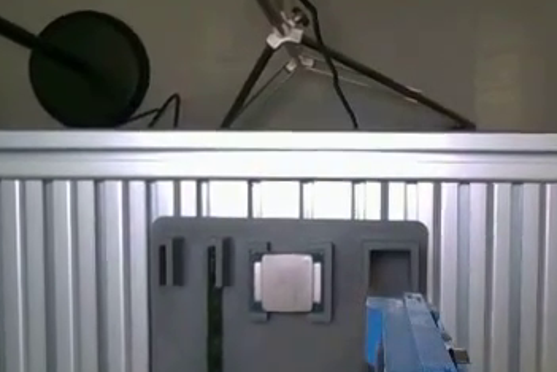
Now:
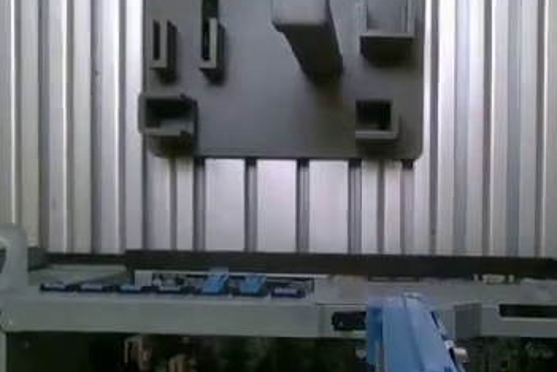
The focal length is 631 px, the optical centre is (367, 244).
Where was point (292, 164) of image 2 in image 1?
out of view
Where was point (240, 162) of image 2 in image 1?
out of view
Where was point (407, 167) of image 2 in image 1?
out of view
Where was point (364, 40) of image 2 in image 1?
out of view
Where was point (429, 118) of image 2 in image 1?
out of view
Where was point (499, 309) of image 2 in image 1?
out of view
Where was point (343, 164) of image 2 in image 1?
out of view
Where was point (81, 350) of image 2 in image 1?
out of view
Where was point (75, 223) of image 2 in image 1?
out of view
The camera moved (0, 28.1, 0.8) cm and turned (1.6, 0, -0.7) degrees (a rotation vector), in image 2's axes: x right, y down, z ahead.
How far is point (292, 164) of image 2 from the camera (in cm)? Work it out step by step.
Match in image 1: out of view, so can't triangulate
Depth ≈ 47.5 cm
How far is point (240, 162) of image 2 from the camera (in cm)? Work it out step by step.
Match in image 1: out of view, so can't triangulate
Depth ≈ 47.6 cm
